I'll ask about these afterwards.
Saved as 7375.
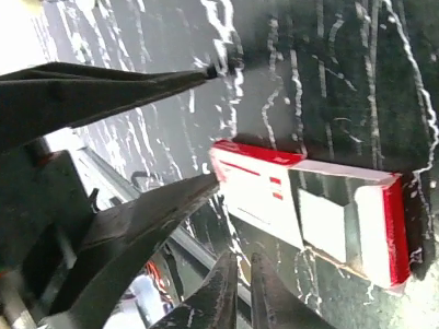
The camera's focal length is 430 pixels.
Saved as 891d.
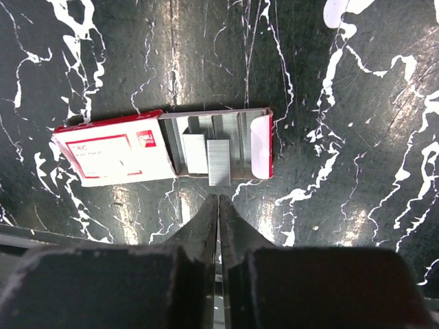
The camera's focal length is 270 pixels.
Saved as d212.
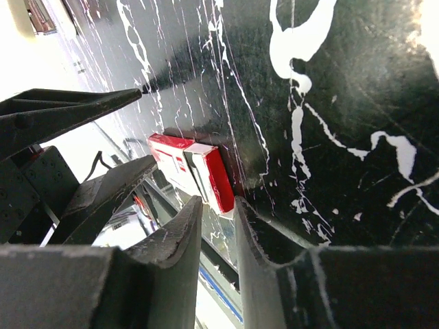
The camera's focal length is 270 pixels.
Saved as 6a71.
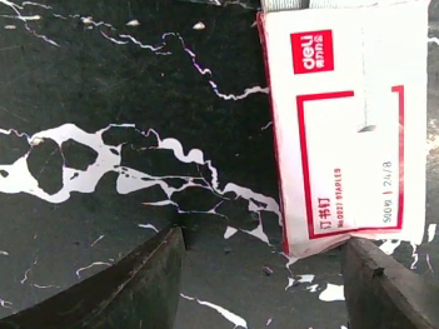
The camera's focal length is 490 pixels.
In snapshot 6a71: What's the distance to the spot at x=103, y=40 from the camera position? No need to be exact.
About 133 millimetres
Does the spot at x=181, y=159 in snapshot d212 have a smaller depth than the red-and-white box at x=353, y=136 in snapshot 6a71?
No
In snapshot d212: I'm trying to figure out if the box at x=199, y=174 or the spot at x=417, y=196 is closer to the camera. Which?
The spot at x=417, y=196
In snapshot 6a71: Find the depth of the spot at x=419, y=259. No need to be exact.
About 148 millimetres
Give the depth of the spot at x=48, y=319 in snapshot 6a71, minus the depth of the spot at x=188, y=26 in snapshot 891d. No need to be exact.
-42 millimetres
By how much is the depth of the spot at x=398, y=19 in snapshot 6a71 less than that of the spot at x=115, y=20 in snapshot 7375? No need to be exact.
212 millimetres
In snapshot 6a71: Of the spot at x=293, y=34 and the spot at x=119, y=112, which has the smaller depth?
The spot at x=293, y=34
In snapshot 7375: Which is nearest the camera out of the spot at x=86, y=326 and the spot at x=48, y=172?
The spot at x=86, y=326
